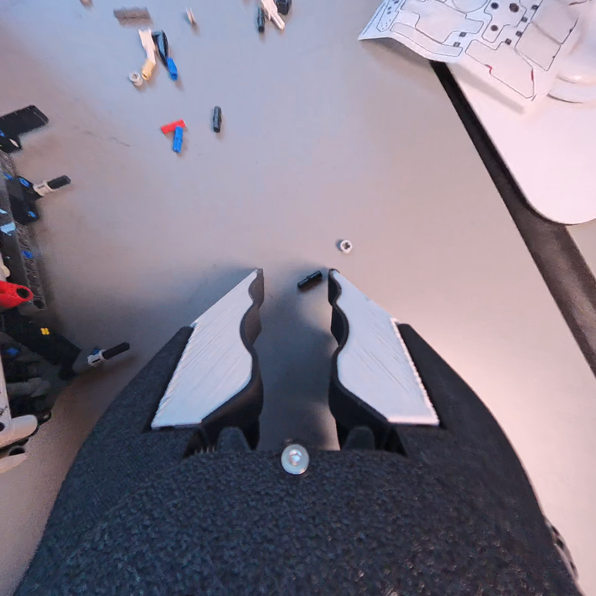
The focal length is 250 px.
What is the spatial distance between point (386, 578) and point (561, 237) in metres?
0.217

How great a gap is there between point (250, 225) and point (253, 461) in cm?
13.9

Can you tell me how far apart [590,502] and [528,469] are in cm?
3.7

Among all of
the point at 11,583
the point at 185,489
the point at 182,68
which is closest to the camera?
the point at 185,489

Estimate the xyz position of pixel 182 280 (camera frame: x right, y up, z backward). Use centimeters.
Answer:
(-7.2, 1.1, -15.6)

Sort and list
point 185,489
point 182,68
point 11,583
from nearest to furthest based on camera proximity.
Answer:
point 185,489 < point 11,583 < point 182,68

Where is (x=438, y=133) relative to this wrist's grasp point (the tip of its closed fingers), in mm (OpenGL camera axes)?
(97, 100, -20)

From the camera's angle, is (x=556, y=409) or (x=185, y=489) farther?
(x=556, y=409)

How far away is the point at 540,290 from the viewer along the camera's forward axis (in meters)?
0.157

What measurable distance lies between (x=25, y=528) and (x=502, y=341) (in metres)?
0.290

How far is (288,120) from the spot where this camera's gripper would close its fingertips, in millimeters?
110

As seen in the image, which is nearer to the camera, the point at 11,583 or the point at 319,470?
the point at 319,470

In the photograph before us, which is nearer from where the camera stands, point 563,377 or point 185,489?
point 185,489

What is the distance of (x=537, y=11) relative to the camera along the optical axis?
0.168 meters

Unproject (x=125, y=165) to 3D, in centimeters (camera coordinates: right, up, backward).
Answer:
(-11.5, 8.8, -16.7)

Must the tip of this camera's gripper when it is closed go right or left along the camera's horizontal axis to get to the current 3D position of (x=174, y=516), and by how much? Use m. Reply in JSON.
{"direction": "left", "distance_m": 0.022}

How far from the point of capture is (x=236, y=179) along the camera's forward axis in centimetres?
16.7

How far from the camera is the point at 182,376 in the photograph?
0.074 meters

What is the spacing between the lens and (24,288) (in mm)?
114

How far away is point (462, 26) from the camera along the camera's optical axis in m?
0.169

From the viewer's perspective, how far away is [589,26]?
172 mm

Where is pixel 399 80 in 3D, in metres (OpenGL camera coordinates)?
(0.072, 0.155, -0.178)

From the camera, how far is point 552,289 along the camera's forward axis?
6.20 inches

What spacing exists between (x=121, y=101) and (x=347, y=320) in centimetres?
21.7

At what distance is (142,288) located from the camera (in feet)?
0.510

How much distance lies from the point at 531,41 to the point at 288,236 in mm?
207

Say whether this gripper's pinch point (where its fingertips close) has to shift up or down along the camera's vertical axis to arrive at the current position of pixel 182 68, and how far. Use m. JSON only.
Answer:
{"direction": "up", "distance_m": 0.148}
